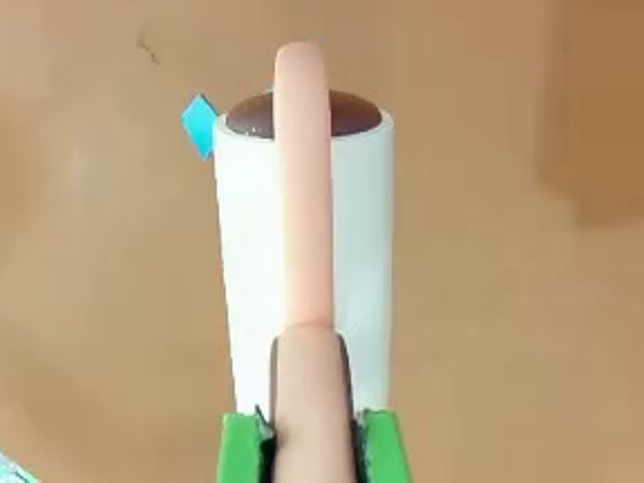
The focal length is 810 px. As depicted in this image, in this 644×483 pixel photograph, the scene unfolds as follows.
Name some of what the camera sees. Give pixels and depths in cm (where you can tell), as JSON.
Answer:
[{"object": "roller", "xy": [305, 258], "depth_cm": 17.2}, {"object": "scraps", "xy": [202, 126]}]

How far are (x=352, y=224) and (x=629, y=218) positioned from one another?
17.4 centimetres

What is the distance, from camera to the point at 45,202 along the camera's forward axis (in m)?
0.523

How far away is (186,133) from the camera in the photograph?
0.436 m

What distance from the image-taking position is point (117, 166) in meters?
0.475

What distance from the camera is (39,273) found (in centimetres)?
54.8

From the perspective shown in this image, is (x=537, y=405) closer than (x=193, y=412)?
Yes

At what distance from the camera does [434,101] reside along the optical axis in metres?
0.350

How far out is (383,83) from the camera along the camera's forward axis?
0.362 meters

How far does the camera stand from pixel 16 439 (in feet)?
2.063

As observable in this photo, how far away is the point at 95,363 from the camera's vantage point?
53.6cm

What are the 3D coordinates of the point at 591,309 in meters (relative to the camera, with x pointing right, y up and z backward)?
(0.115, -0.028, -0.331)

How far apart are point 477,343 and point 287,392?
228 millimetres

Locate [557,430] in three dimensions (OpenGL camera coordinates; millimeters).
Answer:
(108, -86, -354)

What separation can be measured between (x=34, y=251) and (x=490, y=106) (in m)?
0.350

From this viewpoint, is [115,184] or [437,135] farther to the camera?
[115,184]

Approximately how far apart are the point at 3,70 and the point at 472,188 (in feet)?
1.131

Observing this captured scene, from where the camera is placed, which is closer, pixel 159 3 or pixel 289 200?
pixel 289 200
